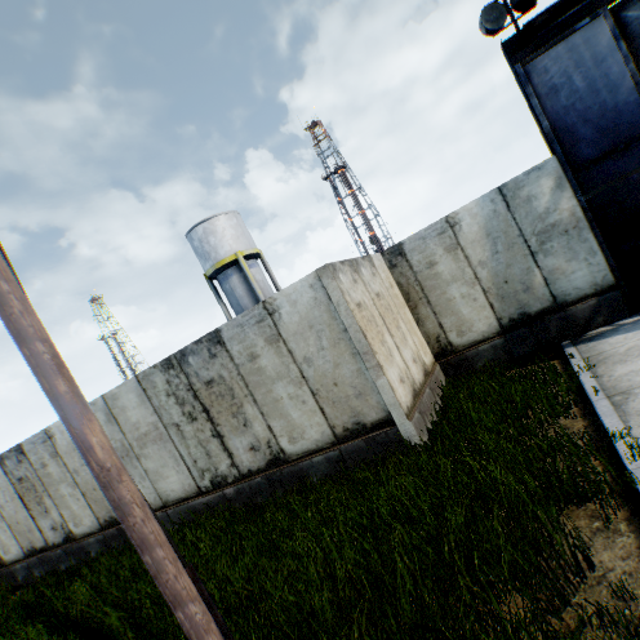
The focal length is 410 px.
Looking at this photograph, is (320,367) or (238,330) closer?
(320,367)

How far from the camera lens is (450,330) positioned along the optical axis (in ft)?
31.2

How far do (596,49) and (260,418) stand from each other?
30.8 feet

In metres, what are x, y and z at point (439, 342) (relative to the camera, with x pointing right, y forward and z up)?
(2.88, 9.67, -0.55)

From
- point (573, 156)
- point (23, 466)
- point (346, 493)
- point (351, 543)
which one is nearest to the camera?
point (351, 543)

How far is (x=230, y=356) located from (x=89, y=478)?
5626 mm

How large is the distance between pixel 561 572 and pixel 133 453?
29.5 feet

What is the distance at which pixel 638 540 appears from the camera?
3.36 metres

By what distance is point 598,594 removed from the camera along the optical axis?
10.2ft

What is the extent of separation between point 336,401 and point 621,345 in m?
5.16

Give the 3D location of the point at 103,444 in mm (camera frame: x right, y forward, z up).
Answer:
(-1647, 3305, -964)

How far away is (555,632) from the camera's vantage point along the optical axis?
9.62ft

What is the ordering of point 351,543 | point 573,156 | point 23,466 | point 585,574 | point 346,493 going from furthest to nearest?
1. point 23,466
2. point 573,156
3. point 346,493
4. point 351,543
5. point 585,574

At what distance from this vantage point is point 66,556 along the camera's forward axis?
11.6 meters

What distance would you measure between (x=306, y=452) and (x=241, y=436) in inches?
56.0

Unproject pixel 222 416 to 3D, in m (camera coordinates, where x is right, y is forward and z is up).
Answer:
(-1.93, 8.47, -1.95)

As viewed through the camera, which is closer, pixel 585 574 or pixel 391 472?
pixel 585 574

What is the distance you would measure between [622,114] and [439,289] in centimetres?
474

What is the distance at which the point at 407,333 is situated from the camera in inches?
349

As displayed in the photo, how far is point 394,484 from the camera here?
6.06 metres

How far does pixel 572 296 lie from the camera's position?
8326 millimetres

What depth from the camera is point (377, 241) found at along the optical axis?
76675mm

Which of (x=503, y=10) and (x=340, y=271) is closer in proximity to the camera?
(x=340, y=271)
